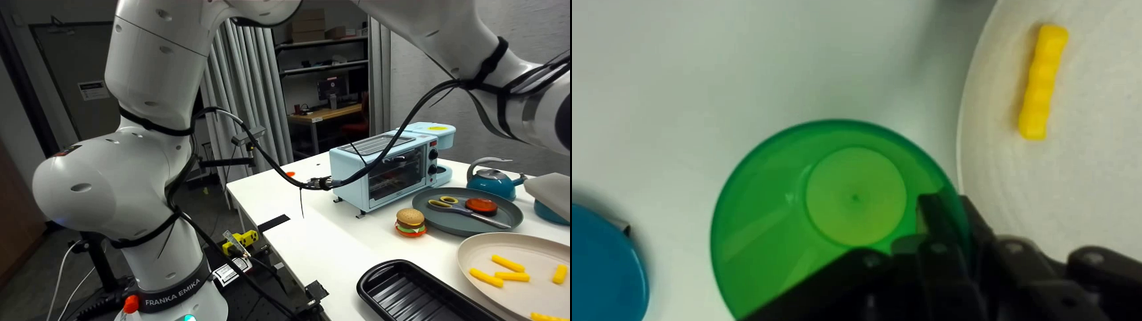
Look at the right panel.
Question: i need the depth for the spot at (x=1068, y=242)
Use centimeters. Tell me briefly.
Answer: That's 26.2 cm.

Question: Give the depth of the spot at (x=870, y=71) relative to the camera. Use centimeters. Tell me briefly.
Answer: Looks like 24.0 cm.

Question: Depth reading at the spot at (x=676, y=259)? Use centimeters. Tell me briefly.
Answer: I'd estimate 27.9 cm.

